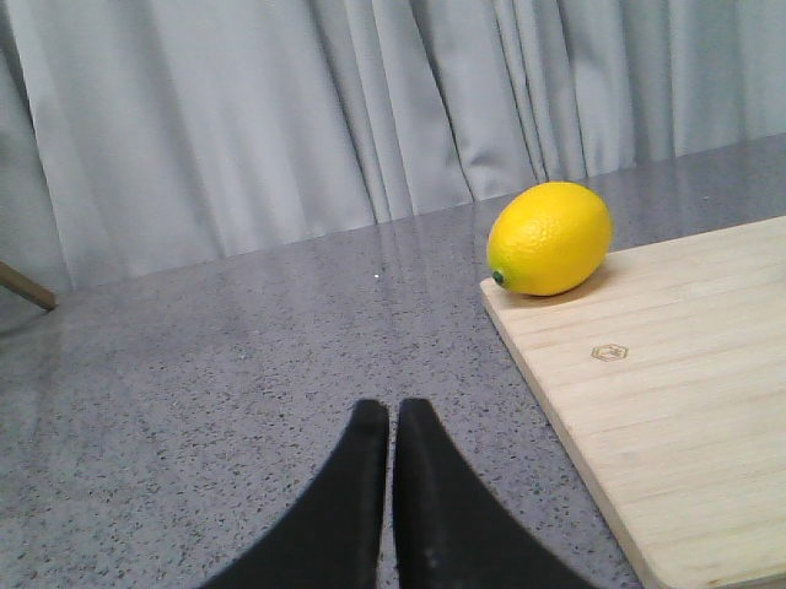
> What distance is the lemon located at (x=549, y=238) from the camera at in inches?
The distance between the lens and the lemon located at (x=549, y=238) is 13.9 in.
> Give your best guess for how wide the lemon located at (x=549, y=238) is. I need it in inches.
The real width of the lemon located at (x=549, y=238) is roughly 2.9 in.
